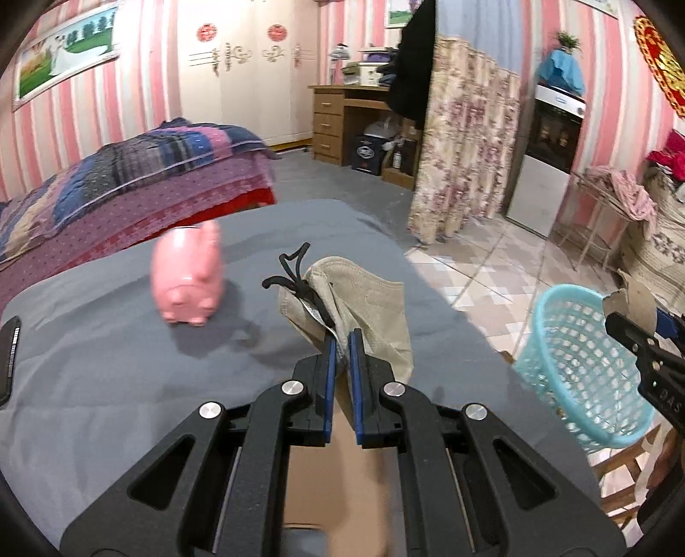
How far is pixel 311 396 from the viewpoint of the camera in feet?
0.244

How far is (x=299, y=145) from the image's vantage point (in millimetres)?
2769

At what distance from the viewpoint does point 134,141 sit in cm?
116.8

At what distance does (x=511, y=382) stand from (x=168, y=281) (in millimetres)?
316

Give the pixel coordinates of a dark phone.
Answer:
[8, 360]

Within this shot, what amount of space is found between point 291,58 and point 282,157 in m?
1.151

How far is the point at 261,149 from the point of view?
1.062 meters

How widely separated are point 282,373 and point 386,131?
7.061ft

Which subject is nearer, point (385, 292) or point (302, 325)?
point (302, 325)

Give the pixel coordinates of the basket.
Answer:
(574, 364)

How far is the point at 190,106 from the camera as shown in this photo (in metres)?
1.700

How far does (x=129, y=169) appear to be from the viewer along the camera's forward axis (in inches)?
28.67

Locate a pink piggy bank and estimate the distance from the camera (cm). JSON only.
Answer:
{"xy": [188, 279], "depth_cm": 19.7}

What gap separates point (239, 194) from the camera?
1.114 metres

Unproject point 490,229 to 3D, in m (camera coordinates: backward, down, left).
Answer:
(-1.462, -0.274, -0.932)

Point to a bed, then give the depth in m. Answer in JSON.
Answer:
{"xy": [128, 180], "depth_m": 0.721}

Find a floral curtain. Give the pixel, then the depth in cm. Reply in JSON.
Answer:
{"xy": [463, 154], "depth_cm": 96.8}

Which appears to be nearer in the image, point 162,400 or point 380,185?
point 162,400

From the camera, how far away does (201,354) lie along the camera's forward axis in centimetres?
20.1

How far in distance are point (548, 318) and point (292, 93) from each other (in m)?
2.967

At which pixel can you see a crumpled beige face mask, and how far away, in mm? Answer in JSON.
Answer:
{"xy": [367, 300], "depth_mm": 146}

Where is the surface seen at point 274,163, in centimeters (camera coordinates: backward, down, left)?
(-229.5, -102.5, 63.7)

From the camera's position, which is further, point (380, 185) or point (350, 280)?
point (380, 185)
